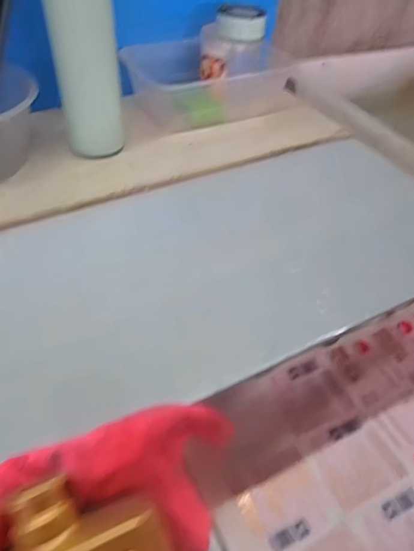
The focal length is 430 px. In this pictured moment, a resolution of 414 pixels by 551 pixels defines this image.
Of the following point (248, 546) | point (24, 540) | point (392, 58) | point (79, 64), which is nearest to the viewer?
point (24, 540)

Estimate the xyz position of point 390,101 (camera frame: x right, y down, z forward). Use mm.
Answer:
(388, -369, 901)

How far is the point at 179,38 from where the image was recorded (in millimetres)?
597

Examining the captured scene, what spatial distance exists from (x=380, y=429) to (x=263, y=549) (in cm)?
16.4

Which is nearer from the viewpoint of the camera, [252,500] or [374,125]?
[252,500]

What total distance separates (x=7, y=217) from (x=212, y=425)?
281 mm

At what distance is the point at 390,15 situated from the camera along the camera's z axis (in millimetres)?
765

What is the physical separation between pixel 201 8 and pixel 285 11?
0.507 feet

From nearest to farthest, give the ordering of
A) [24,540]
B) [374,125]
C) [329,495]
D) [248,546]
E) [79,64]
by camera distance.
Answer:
[24,540], [248,546], [329,495], [79,64], [374,125]

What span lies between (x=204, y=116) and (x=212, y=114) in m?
0.01

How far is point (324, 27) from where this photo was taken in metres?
0.71

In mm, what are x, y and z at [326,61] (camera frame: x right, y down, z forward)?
(211, -378, 751)

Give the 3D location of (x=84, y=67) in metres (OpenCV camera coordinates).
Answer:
(-0.121, -0.207, 0.423)

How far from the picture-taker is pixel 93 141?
0.48 metres

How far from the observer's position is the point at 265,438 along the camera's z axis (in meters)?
0.41

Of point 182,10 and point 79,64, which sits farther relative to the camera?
point 182,10

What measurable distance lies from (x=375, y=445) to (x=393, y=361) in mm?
108

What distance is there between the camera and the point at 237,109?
589 mm

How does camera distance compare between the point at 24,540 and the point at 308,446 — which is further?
the point at 308,446

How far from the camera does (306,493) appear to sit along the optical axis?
14.76 inches

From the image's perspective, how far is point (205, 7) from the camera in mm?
587

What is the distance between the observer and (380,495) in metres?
0.38

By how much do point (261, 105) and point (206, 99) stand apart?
84mm
